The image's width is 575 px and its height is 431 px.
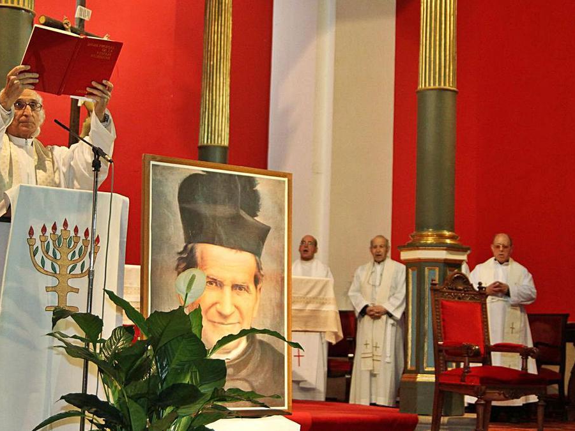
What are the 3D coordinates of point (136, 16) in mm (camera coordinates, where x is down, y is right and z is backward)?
(-1967, -1496, -9488)

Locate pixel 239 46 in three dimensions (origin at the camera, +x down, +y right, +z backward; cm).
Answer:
(-179, -51, -1018)

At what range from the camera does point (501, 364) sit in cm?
852

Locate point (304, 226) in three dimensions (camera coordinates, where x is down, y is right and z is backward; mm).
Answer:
(115, 179, -10125)

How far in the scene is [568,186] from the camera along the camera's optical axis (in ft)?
30.6

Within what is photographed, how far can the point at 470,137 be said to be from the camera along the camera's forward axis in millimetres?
9847

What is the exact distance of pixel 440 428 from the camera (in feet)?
20.9

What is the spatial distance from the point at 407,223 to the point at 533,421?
255 cm

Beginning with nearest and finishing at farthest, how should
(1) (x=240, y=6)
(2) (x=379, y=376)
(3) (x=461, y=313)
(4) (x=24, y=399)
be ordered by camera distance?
(4) (x=24, y=399)
(3) (x=461, y=313)
(2) (x=379, y=376)
(1) (x=240, y=6)

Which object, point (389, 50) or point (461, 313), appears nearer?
point (461, 313)

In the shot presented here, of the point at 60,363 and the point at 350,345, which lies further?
the point at 350,345

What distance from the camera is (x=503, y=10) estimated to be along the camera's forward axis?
31.9 ft

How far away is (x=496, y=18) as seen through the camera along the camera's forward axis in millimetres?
9776

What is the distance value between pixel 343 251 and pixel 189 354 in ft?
25.1

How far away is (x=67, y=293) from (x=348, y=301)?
6.55m

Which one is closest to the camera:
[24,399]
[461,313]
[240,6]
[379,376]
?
[24,399]

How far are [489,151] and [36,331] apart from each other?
7.02 m

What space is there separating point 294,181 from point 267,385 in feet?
19.9

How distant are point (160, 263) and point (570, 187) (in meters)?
6.21

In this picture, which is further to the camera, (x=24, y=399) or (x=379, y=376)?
(x=379, y=376)

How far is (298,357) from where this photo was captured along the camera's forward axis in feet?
27.7

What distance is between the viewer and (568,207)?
9297 mm

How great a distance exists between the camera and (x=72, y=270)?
11.7 ft
